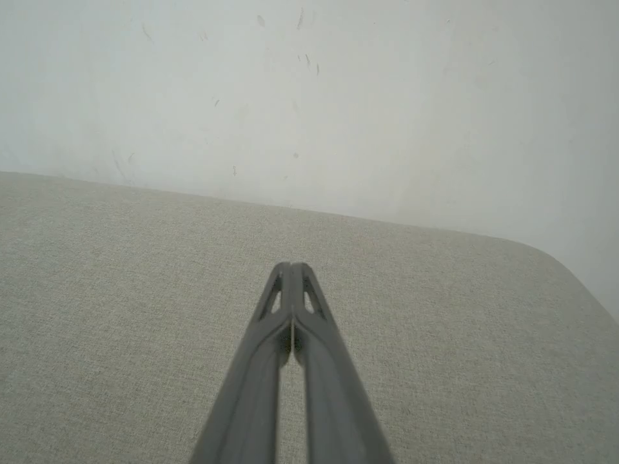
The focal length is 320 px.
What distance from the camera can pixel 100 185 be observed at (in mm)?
518

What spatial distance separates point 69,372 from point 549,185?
0.72m

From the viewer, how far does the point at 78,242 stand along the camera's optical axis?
0.35 meters

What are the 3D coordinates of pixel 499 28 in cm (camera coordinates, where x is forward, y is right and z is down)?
(45.7, 27.1, -29.2)

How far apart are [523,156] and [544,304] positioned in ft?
0.95

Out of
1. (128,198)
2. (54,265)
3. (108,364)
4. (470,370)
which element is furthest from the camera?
(128,198)

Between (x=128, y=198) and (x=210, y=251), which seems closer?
(x=210, y=251)

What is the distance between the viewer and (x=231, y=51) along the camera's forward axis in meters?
0.52

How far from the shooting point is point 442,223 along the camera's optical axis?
63.7 centimetres

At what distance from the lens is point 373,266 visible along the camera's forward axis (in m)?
0.38

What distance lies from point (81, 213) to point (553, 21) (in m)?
0.70

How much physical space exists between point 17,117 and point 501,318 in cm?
93.1

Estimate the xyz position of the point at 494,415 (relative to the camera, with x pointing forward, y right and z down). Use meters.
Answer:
(0.248, 0.142, 0.141)

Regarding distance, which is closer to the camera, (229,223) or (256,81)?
(229,223)

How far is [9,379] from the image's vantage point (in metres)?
0.22

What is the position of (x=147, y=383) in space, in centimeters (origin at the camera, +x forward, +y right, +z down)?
(23.1, -12.0, 11.3)

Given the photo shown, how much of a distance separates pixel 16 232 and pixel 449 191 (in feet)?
2.16

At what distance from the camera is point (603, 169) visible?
0.54 m

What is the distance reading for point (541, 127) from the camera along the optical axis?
521 millimetres

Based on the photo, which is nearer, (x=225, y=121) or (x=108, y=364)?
(x=108, y=364)

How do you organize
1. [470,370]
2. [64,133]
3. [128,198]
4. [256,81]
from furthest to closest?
[64,133]
[256,81]
[128,198]
[470,370]

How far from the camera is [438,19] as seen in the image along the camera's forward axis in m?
0.46

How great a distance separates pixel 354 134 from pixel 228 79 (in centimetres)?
23.6
